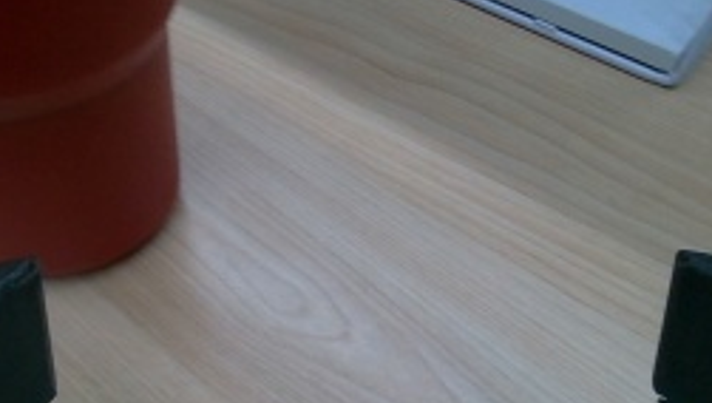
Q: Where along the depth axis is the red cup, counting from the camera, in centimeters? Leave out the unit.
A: 11
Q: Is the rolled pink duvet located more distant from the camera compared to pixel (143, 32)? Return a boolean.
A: Not in view.
